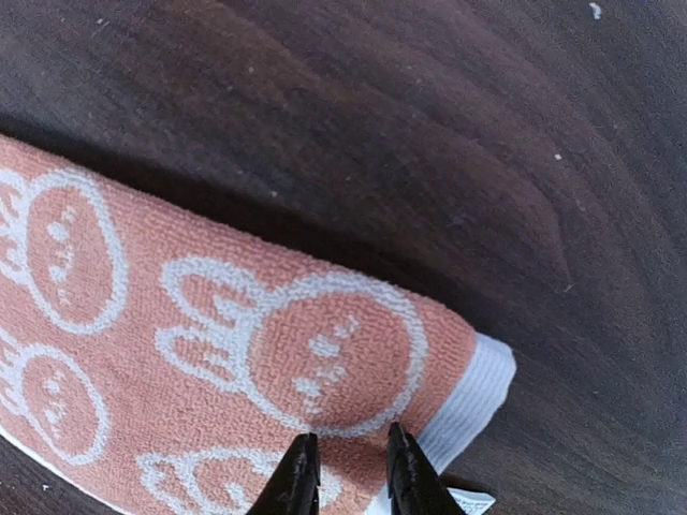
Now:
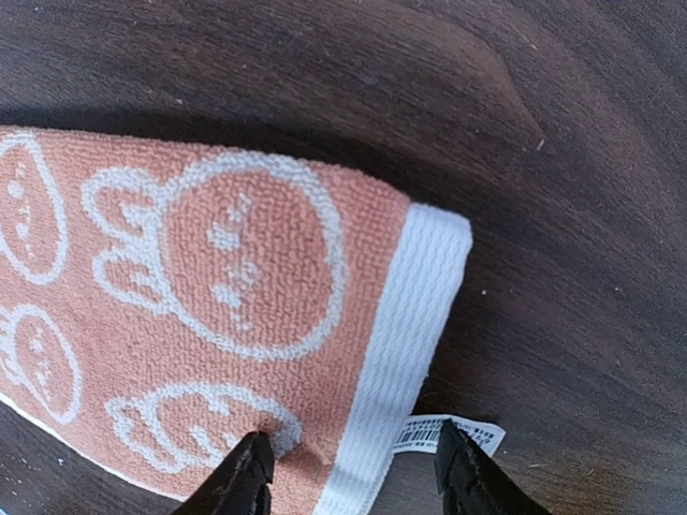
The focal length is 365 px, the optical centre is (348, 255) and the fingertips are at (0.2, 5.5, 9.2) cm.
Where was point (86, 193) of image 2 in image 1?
[169, 273]
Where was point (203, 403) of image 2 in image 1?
[248, 466]
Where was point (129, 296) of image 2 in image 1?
[196, 370]
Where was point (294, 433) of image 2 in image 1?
[332, 494]
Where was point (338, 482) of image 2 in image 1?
out of view
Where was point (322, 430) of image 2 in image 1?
[362, 489]
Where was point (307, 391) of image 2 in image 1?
[356, 460]
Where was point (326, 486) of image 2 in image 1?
out of view
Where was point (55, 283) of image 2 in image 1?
[93, 337]
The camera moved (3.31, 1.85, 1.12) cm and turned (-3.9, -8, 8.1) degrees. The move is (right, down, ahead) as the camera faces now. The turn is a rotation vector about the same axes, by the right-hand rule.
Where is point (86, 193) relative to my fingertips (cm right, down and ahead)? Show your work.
Match in image 1: (169, 273)
Lens distortion: too large to triangulate
Depth ≈ 7.6 cm
Right of the camera ≈ -6.8 cm
Down from the camera ≈ -1.6 cm
Offset = (right, down, depth) − fingertips = (-6.8, -1.6, 7.6) − (0.2, 5.5, 9.2) = (-7.0, -7.1, -1.6) cm
Is that point where the fingertips would close? no
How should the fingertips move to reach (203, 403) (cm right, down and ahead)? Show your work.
Match in image 1: (248, 466)
Lens distortion: large, but it mostly cancels out here
Without the rotation = (248, 466) rotated by (3.9, 8, -8.1) degrees = (330, 438)
Shift in x = 330 − 203 = 127 px
Pixels from centre = 330 − 348 = -18 px
Depth = (focal length × move right − pixels from centre × move ahead) / shift = (365 × 3.31 − (-18) × 1.12) / 127 = (1208.15 − (-20.16)) / 127 = 1228.31 / 127 = 9.7 cm
Right of the camera ≈ -4.3 cm
Down from the camera ≈ 4.4 cm
Offset = (right, down, depth) − fingertips = (-4.3, 4.4, 9.7) − (0.2, 5.5, 9.2) = (-4.5, -1.1, 0.5) cm
Is that point where the fingertips would close? maybe
